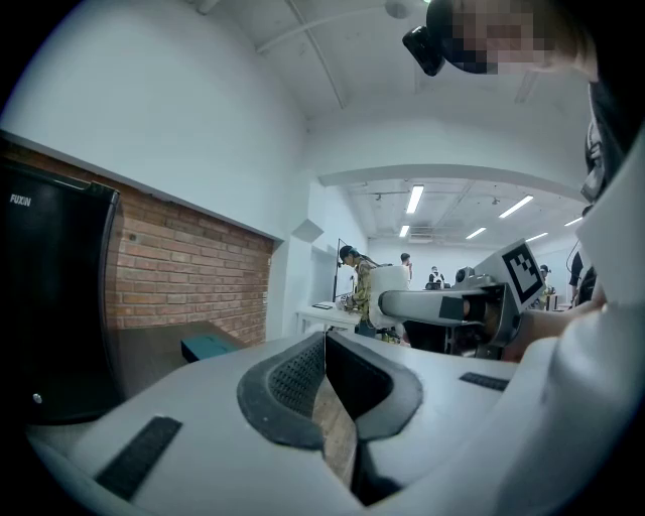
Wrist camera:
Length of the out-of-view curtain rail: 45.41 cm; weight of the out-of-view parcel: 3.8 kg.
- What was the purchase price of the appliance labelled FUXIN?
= The photo cannot show that.
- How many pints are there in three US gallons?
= There are 24 US pints in three US gallons.
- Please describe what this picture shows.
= The picture is a wide-angle view past a gripper's dark jaws into a bright indoor room, with a black appliance on the left, a second device bearing a square marker on the right, and several people present.
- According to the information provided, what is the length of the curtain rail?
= 45.41 cm
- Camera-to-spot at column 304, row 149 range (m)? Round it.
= 1.6
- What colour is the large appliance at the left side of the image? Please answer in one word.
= Black
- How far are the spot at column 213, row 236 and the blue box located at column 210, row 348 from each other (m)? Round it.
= 0.7
